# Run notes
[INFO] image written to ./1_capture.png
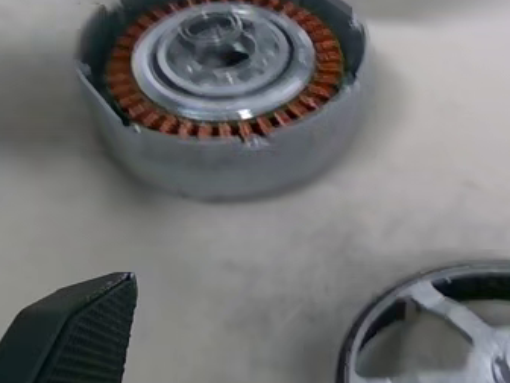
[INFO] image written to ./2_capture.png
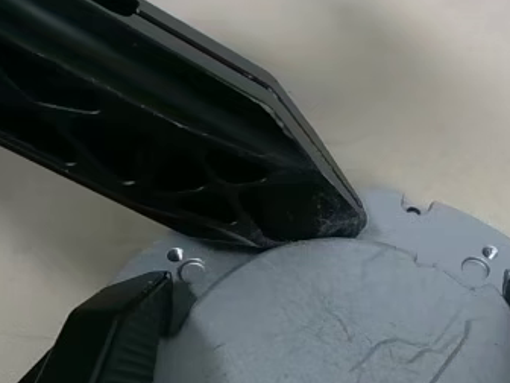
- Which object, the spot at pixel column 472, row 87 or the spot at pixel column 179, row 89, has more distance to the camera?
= spot at pixel column 472, row 87
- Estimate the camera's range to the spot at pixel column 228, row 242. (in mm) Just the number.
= 103
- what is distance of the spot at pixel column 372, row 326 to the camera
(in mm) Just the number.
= 91
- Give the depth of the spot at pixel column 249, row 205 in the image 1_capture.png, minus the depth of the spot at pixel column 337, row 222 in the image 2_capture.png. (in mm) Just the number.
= 83
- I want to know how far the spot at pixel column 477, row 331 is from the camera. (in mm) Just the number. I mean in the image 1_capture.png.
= 130
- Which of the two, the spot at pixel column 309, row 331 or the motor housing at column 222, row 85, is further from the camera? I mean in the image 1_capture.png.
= motor housing at column 222, row 85
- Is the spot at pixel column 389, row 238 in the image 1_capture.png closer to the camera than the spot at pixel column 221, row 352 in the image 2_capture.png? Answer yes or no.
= no
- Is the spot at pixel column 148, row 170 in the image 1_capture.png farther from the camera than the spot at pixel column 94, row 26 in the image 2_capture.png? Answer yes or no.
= yes
